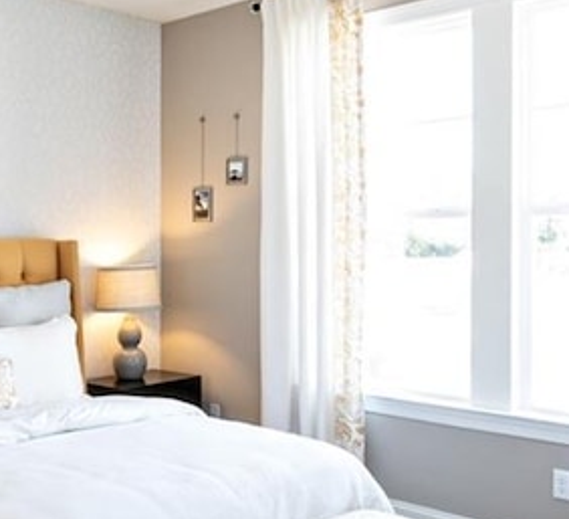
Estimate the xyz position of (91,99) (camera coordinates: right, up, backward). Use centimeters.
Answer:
(-113, 92, -493)

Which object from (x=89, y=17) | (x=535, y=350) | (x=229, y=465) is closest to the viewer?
(x=229, y=465)

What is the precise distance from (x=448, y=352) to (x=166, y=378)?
1.62 m

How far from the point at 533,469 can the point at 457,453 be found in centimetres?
37

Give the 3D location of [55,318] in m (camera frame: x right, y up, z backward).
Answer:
(-1.18, -0.30, -4.25)

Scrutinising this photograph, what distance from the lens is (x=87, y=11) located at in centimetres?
490

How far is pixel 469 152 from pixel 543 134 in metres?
0.33

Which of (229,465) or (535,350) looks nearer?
(229,465)

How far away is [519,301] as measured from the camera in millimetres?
3907

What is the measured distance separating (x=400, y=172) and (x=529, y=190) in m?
0.67

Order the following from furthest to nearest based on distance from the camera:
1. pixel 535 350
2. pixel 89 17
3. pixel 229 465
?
pixel 89 17 > pixel 535 350 > pixel 229 465

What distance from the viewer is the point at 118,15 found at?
5.07m

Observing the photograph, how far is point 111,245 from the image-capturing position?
502 cm

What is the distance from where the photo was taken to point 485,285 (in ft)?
13.0

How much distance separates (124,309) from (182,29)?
1.75 meters

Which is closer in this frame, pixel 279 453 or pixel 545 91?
pixel 279 453

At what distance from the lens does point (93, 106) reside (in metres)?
4.94

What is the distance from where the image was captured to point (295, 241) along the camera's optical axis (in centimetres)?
447

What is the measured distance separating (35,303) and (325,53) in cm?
193

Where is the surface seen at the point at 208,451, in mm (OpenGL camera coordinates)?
(-272, -686, -2972)

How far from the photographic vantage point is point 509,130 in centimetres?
391

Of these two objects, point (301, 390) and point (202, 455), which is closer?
point (202, 455)

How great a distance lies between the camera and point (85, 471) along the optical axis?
264cm
